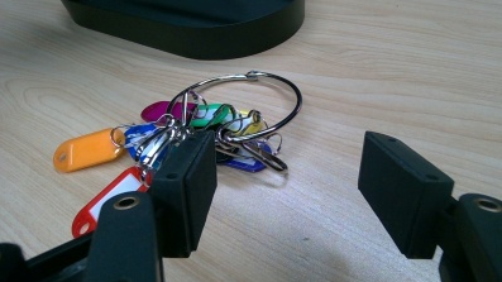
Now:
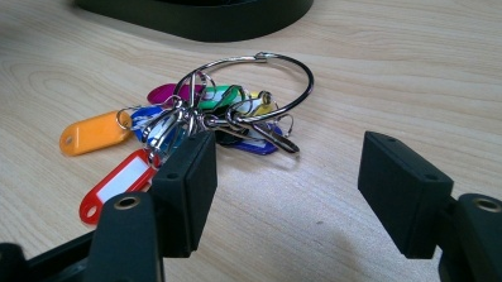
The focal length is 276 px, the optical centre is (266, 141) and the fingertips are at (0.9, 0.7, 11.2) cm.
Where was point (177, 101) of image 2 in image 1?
[170, 120]
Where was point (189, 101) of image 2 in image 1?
[181, 120]
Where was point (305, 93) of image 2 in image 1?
[294, 111]
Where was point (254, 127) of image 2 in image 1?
[244, 145]
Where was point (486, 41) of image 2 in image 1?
[466, 61]
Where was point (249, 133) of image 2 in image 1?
[239, 151]
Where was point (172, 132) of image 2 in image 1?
[165, 150]
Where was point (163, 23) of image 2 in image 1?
[158, 40]
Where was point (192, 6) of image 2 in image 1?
[186, 26]
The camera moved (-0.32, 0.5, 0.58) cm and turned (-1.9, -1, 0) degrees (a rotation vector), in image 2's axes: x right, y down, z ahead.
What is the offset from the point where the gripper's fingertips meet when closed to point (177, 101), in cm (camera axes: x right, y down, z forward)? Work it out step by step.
Match in image 1: (170, 120)
Lens distortion: small
With the camera's turn undone = (170, 120) rotated by (1.9, 1, 0) degrees = (175, 111)
Parallax in y = 111 - 101 = 10 px
Pixels from centre = 111 - 141 = -30 px
Depth = (focal length × move down - pixels from centre × move ahead) / parallax = (276 × 0.5 - (-30) × 0.58) / 10 = (138 - (-17.4)) / 10 = 155.4 / 10 = 15.5 cm
Right of the camera = (x - centre x) × depth / focal length = (177 - 266) × 15.5 / 276 = -5.0 cm
Down from the camera = (y - centre y) × depth / focal length = (101 - 141) × 15.5 / 276 = -2.2 cm
From the fingertips = (right, down, depth) - fingertips = (-5.0, -2.2, 15.5) - (0.9, 0.7, 11.2) = (-5.9, -2.9, 4.3) cm
Between the fingers? no
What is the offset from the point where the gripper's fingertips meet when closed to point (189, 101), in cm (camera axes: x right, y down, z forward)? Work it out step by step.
Match in image 1: (181, 120)
Lens distortion: small
With the camera's turn undone = (181, 120) rotated by (1.9, 1, 0) degrees = (186, 111)
Parallax in y = 111 - 101 = 10 px
Pixels from centre = 111 - 141 = -30 px
Depth = (focal length × move down - pixels from centre × move ahead) / parallax = (276 × 0.5 - (-30) × 0.58) / 10 = (138 - (-17.4)) / 10 = 155.4 / 10 = 15.5 cm
Right of the camera = (x - centre x) × depth / focal length = (189 - 266) × 15.5 / 276 = -4.3 cm
Down from the camera = (y - centre y) × depth / focal length = (101 - 141) × 15.5 / 276 = -2.2 cm
From the fingertips = (right, down, depth) - fingertips = (-4.3, -2.2, 15.5) - (0.9, 0.7, 11.2) = (-5.2, -2.9, 4.3) cm
Between the fingers? no
